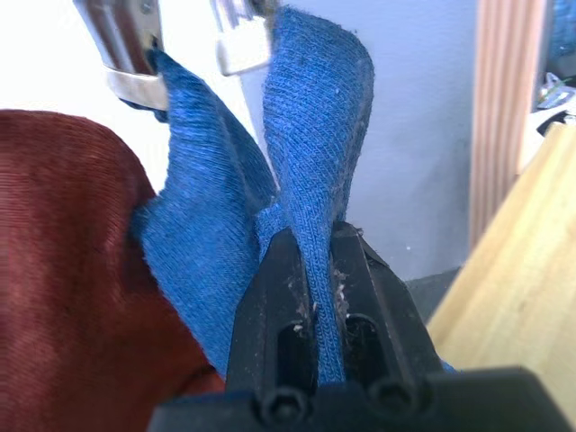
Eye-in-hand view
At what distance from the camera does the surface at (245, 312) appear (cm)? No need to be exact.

The camera is 7 cm from the surface at (245, 312).

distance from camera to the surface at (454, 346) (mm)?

It's about 211 mm away.

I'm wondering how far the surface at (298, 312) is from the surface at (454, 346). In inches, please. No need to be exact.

The distance is about 7 in.

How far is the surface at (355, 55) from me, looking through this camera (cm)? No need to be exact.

10 cm or so.

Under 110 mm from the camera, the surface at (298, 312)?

Yes

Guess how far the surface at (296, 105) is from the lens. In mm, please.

87 mm from the camera.

